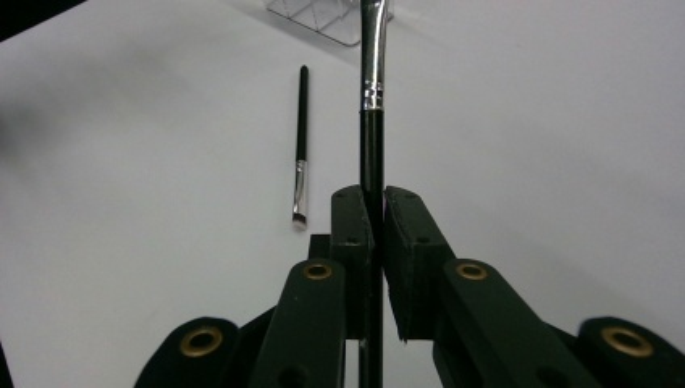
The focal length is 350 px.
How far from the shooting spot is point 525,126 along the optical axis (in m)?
0.23

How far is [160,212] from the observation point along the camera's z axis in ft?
0.76

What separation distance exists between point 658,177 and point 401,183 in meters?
0.14

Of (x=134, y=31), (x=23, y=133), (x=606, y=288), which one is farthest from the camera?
(x=134, y=31)

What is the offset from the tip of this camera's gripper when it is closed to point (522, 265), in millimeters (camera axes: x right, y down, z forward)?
(83, 30, 66)

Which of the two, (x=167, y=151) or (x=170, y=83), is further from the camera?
(x=170, y=83)

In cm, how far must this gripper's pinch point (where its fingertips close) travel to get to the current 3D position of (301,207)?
10.8

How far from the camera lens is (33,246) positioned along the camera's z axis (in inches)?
9.12

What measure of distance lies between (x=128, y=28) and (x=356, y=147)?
12.37 inches

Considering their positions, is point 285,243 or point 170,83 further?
point 170,83

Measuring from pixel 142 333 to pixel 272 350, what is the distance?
0.18m

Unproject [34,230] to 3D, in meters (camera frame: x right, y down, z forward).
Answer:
(-0.210, 0.025, 0.239)

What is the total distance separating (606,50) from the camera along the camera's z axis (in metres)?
0.25

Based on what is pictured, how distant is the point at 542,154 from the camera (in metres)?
0.21

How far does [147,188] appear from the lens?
0.24 meters

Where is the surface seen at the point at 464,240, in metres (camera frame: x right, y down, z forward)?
(0.067, 0.025, 0.191)

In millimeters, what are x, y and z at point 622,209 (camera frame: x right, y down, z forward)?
(151, 8, 187)

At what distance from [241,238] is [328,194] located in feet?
0.19

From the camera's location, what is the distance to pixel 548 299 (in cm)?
16.8

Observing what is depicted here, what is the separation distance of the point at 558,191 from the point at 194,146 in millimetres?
243

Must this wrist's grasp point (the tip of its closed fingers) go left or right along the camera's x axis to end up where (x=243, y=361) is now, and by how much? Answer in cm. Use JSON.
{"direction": "left", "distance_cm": 2.5}

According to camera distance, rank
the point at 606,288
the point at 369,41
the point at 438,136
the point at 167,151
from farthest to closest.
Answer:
the point at 167,151
the point at 438,136
the point at 606,288
the point at 369,41

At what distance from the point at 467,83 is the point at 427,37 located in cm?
6.4

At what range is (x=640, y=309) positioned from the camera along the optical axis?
16.0 centimetres

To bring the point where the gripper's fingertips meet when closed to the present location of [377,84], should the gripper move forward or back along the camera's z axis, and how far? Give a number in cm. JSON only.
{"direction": "back", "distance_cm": 2.2}

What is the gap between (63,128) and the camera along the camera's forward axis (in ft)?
0.97

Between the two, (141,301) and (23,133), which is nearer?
(141,301)
